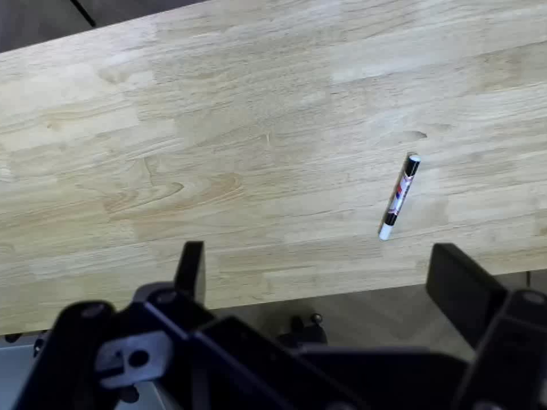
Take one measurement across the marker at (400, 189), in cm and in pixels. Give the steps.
True size ≈ 15.0 cm
Edge pixels: (381, 239), (415, 154)
Size in pixels = sqrt((415 - 381)^2 + (239 - 154)^2) = 92 px
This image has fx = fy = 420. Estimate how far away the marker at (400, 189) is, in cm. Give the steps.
Distance = focal length * true size / size in pixels = 420 * 15.0 / 92 = 68.5 cm
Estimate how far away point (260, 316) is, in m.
1.838
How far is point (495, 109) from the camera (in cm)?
57.8
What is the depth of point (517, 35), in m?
0.530
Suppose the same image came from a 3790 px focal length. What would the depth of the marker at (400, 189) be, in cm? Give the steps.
Distance = focal length * true size / size in pixels = 3790 * 15.0 / 92 = 617.9 cm
